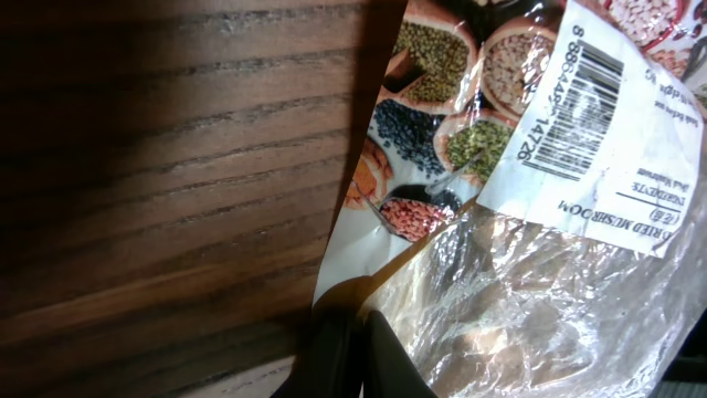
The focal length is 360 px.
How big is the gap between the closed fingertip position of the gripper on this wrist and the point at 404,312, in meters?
0.015

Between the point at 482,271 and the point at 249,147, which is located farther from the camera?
the point at 482,271

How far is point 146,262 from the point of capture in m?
0.062

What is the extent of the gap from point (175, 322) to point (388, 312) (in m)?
0.050

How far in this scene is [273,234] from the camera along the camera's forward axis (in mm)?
73

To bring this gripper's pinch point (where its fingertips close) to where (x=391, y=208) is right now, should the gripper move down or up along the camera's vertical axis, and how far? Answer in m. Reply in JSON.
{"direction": "up", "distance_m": 0.032}

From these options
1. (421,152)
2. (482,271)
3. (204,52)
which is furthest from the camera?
(482,271)

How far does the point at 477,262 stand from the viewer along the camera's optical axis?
0.340 feet

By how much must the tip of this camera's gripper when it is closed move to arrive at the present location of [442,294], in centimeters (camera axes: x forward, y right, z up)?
(0.6, 2.6, 0.7)

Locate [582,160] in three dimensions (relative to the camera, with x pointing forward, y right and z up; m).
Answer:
(0.106, 0.068, 0.012)

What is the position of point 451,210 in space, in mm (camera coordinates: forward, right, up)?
(94, 25, -3)

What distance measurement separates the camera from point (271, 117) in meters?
0.064

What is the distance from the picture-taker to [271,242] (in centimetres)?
7.3

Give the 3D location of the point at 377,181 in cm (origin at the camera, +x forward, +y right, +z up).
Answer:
(8.1, 0.5, 0.4)

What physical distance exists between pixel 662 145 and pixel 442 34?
3.74 inches

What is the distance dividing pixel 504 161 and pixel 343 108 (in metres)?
0.050

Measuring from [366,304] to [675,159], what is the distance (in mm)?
120

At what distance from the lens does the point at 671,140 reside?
119 millimetres

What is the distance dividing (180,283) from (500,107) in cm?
8.2

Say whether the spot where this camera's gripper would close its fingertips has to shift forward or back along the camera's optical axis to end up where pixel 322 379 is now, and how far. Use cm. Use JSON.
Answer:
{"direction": "back", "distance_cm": 3.6}

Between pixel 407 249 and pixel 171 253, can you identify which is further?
pixel 407 249

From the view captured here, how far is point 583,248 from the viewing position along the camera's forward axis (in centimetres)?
11.9

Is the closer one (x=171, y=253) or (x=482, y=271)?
(x=171, y=253)

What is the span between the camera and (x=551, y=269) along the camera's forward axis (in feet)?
0.381

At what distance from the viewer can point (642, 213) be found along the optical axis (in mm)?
124

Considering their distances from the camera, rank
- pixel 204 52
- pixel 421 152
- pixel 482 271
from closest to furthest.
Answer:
1. pixel 204 52
2. pixel 421 152
3. pixel 482 271
